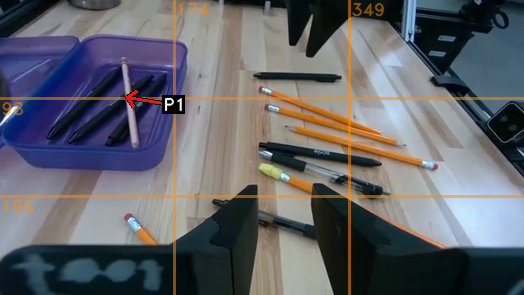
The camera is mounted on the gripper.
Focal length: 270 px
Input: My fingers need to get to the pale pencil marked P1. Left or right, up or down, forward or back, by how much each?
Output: 17.7 cm left, 0.7 cm up, 22.5 cm forward
